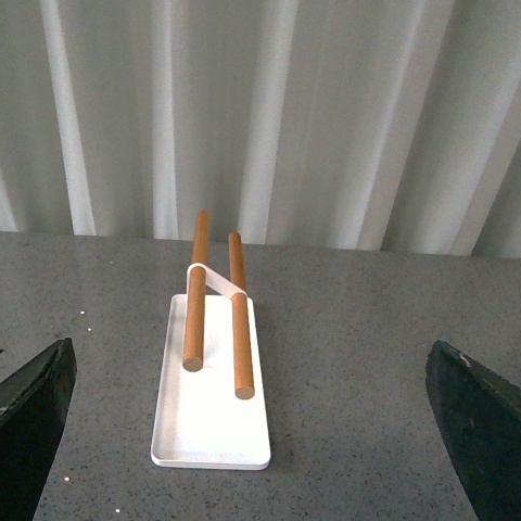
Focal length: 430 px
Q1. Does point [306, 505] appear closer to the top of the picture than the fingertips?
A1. No.

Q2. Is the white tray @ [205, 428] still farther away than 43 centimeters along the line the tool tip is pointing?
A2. No.

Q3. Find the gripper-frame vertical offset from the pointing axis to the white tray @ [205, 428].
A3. Down 26.8 centimeters.

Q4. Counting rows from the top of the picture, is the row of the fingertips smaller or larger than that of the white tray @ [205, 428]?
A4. Smaller.

